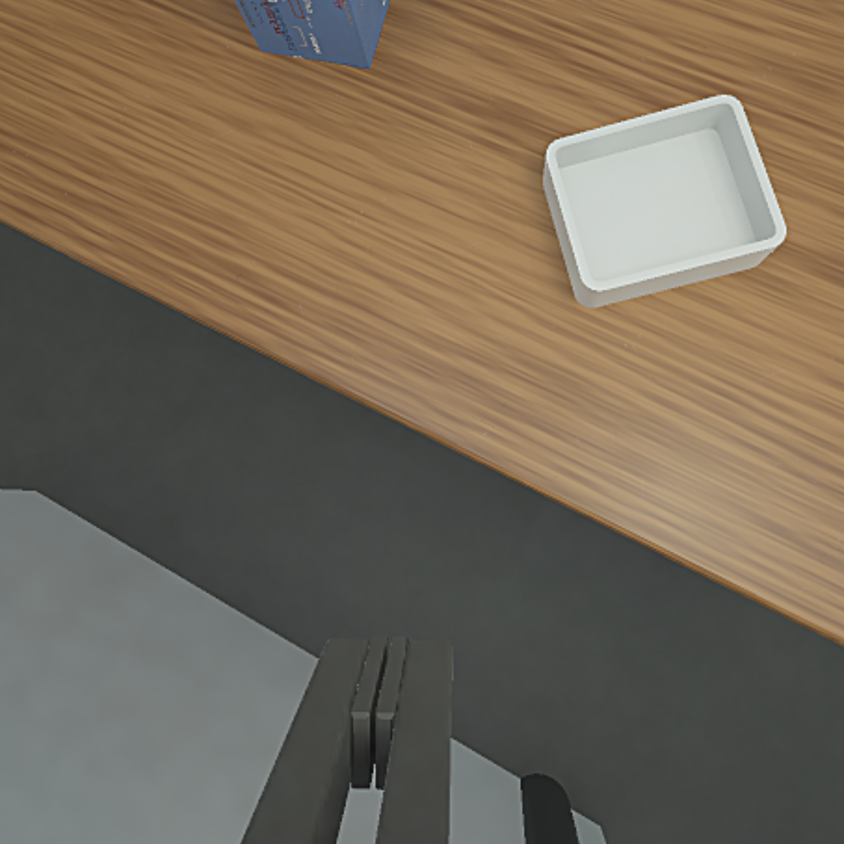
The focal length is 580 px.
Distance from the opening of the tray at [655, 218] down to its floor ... 2 centimeters
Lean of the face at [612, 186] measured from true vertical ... 90 degrees
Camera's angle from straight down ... 11 degrees
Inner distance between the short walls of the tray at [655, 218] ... 9 centimeters
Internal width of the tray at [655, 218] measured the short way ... 8 centimeters
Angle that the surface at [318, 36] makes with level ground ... 90 degrees
